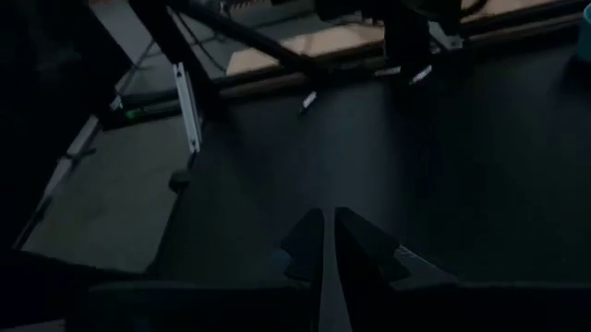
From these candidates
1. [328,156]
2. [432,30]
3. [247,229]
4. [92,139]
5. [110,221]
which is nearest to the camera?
[247,229]

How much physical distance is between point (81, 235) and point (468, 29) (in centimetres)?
201.7

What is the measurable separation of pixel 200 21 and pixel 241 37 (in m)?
0.06

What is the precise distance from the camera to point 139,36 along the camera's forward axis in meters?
3.10

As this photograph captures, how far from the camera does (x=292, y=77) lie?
0.55 m

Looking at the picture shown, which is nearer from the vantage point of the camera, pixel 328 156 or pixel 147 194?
pixel 328 156

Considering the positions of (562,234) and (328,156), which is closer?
(562,234)

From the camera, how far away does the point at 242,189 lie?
17.19 inches

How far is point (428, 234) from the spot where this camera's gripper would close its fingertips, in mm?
256

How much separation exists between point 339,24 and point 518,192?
0.48 m

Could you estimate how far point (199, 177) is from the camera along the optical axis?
478 millimetres

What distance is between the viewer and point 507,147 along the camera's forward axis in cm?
35.6

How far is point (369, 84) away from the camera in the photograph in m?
0.49

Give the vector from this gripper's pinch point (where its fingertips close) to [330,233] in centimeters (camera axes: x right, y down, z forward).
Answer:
(2.8, 6.1, 24.6)

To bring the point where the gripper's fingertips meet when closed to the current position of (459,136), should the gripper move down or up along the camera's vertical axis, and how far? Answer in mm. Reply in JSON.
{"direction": "up", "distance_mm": 56}

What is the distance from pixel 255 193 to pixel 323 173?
0.10 metres

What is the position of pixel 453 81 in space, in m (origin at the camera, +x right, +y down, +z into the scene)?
(0.233, -0.126, 0.444)

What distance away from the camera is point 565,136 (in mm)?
342

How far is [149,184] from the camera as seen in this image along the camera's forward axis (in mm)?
1770

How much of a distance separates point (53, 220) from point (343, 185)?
2.16 metres

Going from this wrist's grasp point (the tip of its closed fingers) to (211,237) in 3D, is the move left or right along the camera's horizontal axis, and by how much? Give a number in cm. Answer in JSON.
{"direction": "left", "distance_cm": 12.6}

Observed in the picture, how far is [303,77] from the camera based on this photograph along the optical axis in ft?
1.76

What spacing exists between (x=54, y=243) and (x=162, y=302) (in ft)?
7.26

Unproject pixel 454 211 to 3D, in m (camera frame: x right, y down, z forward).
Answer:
(0.173, 0.050, 0.328)

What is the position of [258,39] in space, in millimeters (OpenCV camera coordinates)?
(-62, -201, 472)

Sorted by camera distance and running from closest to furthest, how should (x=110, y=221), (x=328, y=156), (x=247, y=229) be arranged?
(x=247, y=229) < (x=328, y=156) < (x=110, y=221)

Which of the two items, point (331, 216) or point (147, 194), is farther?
point (147, 194)
